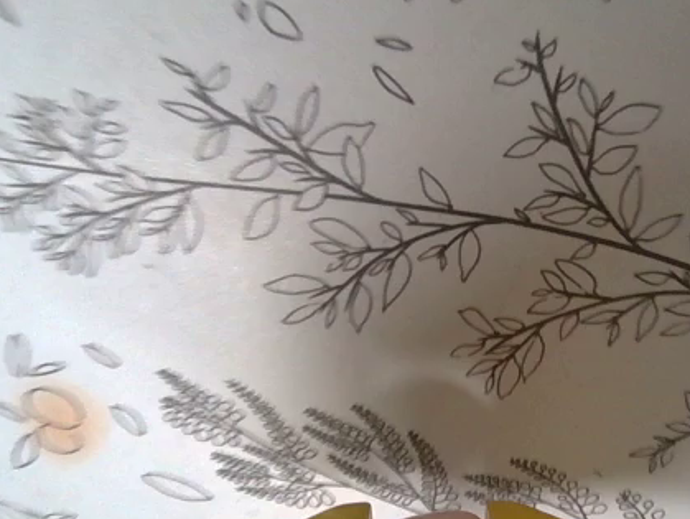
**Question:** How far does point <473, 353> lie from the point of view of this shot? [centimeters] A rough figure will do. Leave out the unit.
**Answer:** 9

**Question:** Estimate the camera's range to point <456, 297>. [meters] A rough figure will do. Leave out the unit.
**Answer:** 0.08

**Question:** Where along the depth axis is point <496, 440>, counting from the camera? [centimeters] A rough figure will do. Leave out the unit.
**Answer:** 9

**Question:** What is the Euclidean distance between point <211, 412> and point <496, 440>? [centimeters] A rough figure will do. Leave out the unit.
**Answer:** 4

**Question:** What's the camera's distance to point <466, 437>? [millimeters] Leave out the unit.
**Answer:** 94

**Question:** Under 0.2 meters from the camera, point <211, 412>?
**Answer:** yes

